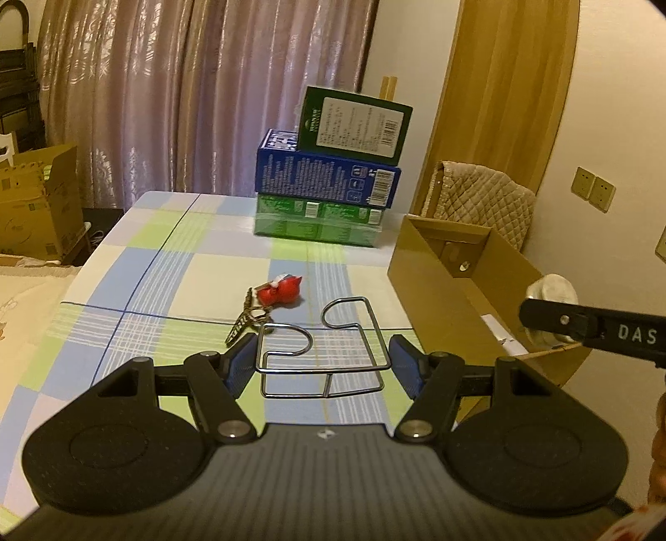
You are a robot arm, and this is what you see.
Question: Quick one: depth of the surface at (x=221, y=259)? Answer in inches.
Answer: about 21.7 inches

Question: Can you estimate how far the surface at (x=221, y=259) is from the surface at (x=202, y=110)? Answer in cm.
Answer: about 114.4 centimetres

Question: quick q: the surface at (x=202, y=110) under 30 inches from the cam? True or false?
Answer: false

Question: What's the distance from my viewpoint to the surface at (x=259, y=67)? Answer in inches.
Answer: about 49.7 inches

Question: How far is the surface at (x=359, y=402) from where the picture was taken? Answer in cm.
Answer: about 35.4 centimetres

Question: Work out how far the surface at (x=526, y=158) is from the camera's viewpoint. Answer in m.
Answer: about 0.844 metres

